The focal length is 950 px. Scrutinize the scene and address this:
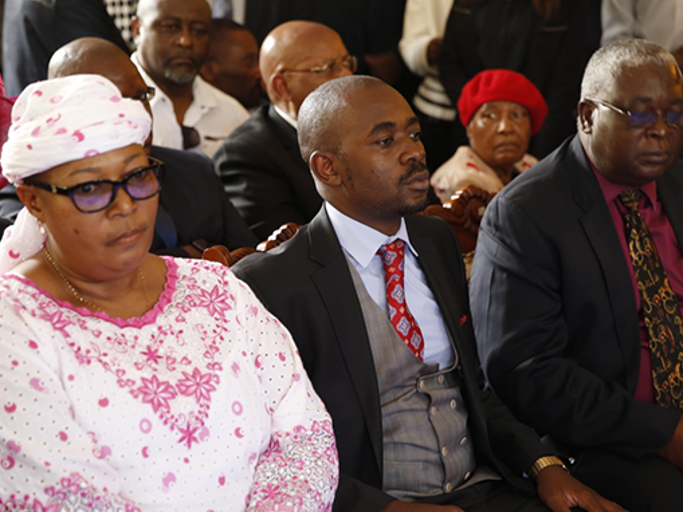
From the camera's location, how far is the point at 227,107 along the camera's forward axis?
4586 millimetres

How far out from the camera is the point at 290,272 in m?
2.27

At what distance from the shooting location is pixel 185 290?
6.23 ft

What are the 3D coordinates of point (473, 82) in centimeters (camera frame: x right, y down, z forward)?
(64, -84, 459)

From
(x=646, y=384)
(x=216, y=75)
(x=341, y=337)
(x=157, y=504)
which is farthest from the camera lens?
(x=216, y=75)

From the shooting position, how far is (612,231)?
268 cm

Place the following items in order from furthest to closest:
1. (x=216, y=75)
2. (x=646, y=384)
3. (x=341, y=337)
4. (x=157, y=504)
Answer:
(x=216, y=75) > (x=646, y=384) > (x=341, y=337) > (x=157, y=504)

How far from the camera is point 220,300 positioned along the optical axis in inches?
75.5

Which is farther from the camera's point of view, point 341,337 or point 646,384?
point 646,384

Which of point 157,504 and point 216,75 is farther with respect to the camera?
point 216,75

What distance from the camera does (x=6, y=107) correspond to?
8.70ft

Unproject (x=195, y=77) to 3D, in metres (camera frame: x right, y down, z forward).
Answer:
(-0.68, -0.83, 4.37)

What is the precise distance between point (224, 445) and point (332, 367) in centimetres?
50

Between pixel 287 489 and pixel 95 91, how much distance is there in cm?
83

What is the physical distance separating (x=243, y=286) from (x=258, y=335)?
0.39 ft

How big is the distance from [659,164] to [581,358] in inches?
23.2

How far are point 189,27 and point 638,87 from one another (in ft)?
7.49

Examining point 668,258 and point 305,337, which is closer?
point 305,337

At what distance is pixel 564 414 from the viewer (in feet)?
8.34

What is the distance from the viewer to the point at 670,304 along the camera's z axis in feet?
8.84

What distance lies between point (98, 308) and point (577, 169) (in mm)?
1551

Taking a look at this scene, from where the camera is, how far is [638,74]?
2.67 metres

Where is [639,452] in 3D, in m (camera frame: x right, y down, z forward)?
(0.79, 0.52, 2.50)
